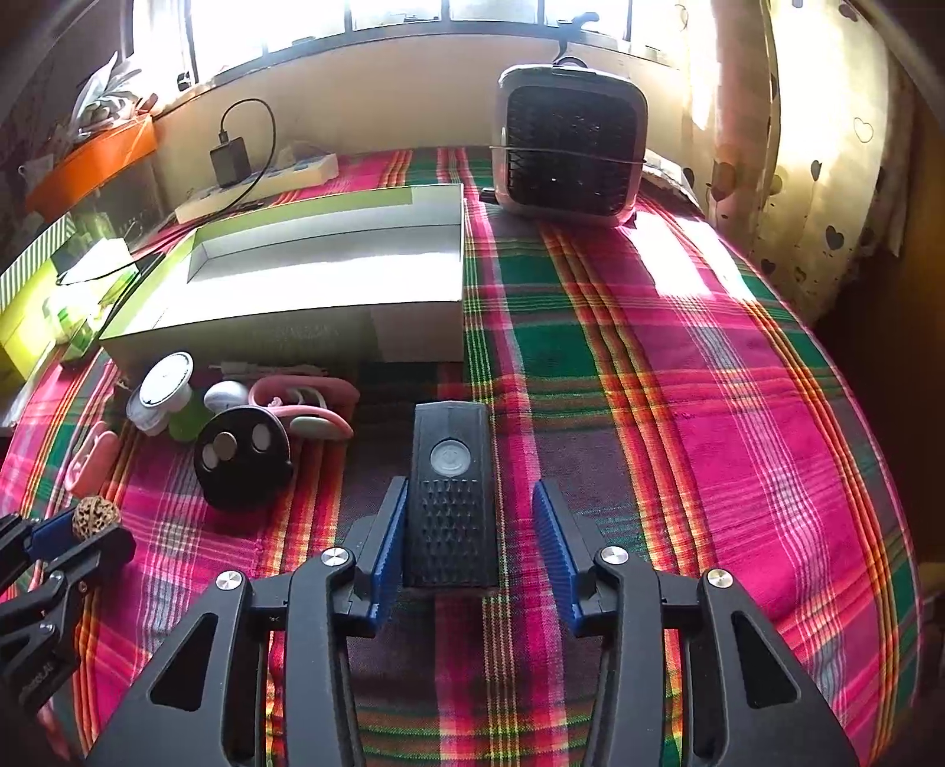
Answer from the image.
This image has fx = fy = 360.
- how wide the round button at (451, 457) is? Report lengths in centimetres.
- Roughly 1.2 cm.
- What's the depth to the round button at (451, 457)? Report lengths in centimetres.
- Estimated at 11.5 cm.
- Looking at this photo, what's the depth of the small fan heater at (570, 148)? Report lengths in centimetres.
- Estimated at 21.0 cm.
